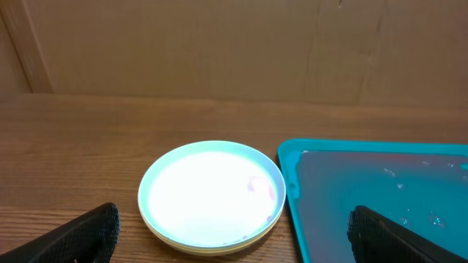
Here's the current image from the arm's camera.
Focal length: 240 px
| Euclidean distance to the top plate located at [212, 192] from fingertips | 0.239 meters |
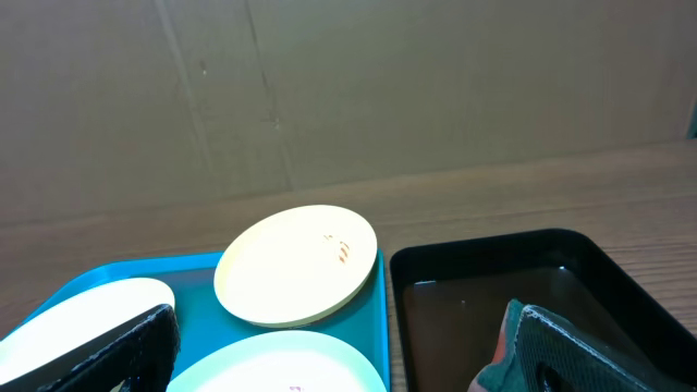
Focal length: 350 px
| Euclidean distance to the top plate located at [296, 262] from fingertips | 0.343 meters |
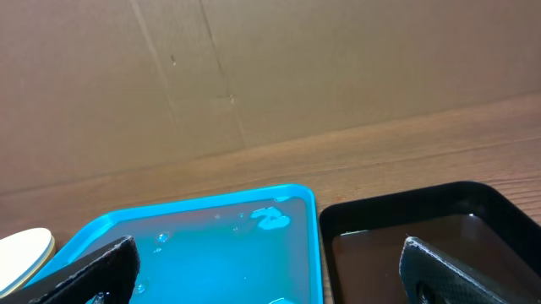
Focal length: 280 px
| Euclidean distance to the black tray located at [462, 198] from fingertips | 0.313 meters |
